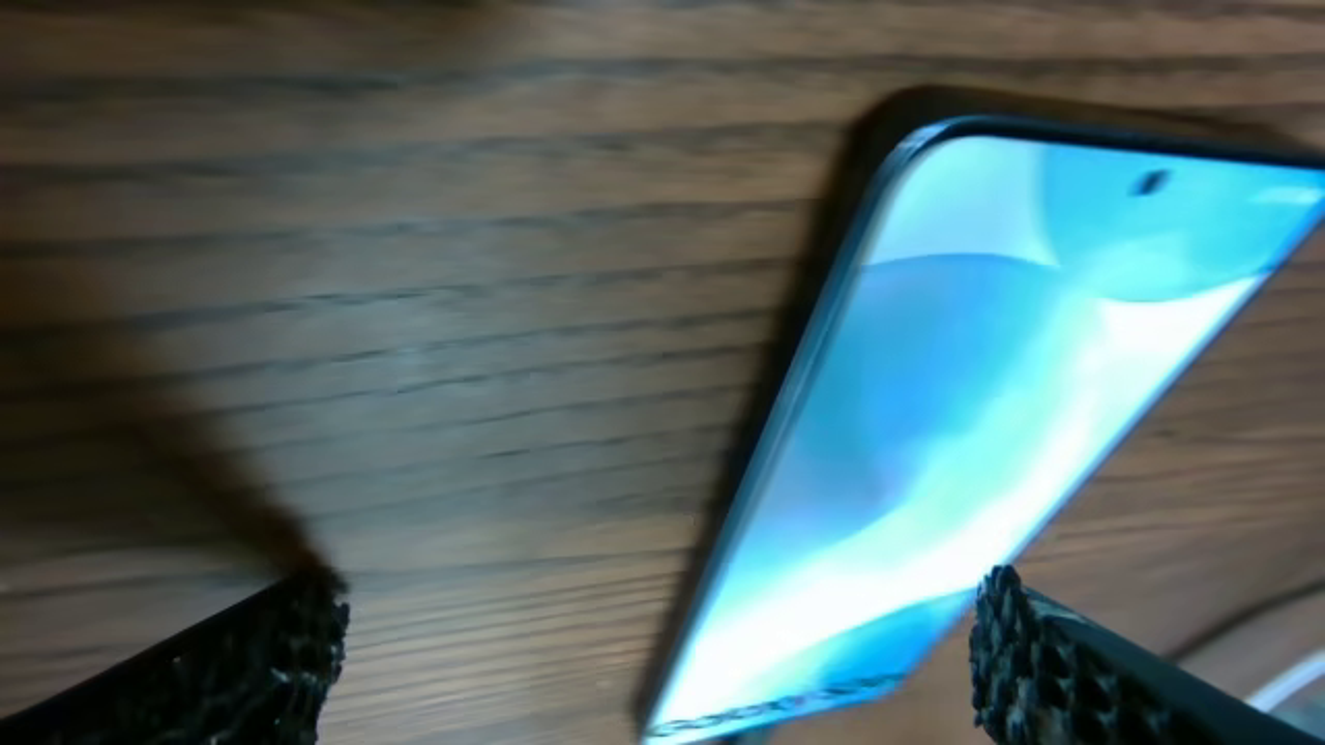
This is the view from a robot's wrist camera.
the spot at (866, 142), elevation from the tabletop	0 millimetres
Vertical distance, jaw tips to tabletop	17 millimetres
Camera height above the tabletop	61 millimetres
